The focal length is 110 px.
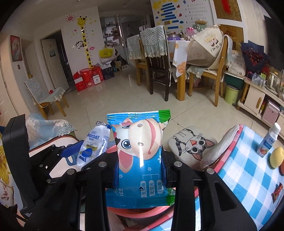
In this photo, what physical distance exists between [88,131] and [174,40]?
55.84 inches

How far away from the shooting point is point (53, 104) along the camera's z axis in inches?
80.18

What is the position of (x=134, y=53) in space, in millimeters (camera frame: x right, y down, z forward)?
(-93, -950, 1458)

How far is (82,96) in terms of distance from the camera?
6.854ft

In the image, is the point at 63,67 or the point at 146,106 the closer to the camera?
the point at 146,106

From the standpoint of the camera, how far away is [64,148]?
0.156 meters

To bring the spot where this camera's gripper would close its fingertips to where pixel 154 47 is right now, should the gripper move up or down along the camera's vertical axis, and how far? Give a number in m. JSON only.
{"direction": "up", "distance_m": 0.772}

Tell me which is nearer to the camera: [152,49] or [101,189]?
[101,189]

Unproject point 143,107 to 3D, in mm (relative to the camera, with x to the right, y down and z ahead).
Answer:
(47, -115, 1383)

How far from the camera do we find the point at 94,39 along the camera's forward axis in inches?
87.56

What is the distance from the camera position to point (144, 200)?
0.230 ft

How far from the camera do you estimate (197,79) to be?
148.5 centimetres

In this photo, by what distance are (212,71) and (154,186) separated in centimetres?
135.6

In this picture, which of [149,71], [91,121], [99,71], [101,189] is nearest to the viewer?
[101,189]

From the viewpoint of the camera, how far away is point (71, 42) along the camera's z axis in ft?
6.278

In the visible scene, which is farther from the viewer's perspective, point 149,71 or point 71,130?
point 149,71

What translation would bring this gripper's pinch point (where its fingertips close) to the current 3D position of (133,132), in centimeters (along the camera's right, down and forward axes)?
(-0.7, -2.1, -3.1)

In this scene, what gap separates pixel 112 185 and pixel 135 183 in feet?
0.077

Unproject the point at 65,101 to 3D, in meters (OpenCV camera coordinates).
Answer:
(-1.484, -0.298, 1.771)

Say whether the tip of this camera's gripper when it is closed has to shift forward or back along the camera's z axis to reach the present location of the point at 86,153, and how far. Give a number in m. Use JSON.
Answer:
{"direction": "forward", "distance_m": 0.032}

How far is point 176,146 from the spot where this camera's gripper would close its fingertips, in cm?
47.8

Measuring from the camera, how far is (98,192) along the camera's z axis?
4.6 cm

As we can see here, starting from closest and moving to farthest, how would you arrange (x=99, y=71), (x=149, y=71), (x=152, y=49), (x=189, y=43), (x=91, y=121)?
(x=189, y=43)
(x=152, y=49)
(x=91, y=121)
(x=149, y=71)
(x=99, y=71)

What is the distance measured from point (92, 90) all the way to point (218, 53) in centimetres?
240.7

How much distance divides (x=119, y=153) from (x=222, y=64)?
1320 millimetres

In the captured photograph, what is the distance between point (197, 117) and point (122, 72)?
8.646ft

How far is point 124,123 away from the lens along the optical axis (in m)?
0.105
